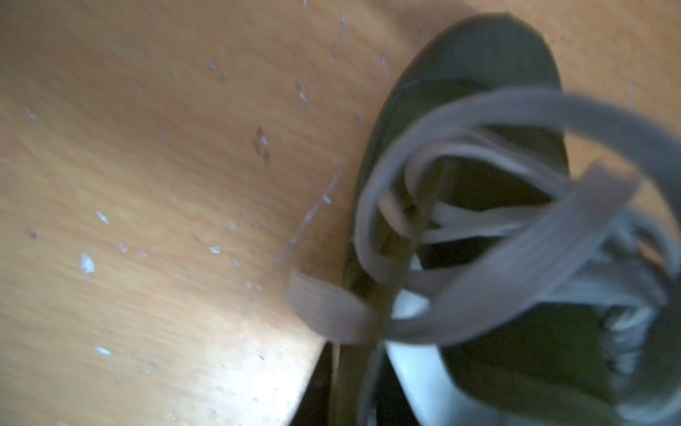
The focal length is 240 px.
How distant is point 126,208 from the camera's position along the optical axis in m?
0.110

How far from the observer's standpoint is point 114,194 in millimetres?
109

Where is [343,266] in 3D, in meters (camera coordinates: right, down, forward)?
(-0.002, 0.026, 0.127)

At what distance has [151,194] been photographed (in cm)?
11.2

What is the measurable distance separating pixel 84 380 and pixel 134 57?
140mm

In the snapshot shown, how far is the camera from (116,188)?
0.109 m

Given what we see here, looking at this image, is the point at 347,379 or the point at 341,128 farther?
the point at 341,128

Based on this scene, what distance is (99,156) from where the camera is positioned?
0.108 meters

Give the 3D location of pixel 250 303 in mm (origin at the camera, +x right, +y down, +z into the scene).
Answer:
(-49, 42, 120)

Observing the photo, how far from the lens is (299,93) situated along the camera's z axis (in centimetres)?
12.4

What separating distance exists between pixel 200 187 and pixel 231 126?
0.032 meters

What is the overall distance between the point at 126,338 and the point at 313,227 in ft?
0.324

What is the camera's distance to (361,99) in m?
0.130

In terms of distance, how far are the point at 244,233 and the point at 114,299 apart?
6.3 centimetres

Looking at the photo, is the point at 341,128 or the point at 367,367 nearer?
the point at 367,367

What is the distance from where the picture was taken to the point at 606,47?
0.162 meters

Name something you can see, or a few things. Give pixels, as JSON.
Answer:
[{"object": "olive-green shoe", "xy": [479, 66]}]
